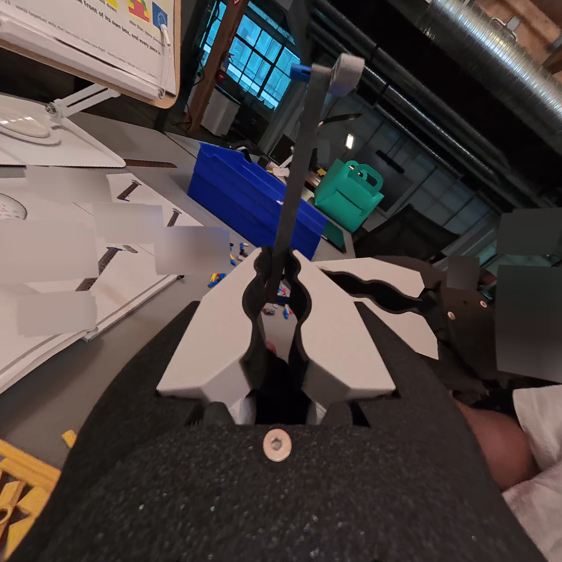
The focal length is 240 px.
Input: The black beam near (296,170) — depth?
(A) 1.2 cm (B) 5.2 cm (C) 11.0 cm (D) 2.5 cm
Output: (C) 11.0 cm
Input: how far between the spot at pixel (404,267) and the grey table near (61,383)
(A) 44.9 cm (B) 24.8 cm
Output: (B) 24.8 cm
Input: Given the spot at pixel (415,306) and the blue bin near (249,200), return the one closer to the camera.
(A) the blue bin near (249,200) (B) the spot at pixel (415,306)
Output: (B) the spot at pixel (415,306)
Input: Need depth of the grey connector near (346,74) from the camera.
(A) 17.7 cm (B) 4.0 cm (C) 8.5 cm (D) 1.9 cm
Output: (C) 8.5 cm
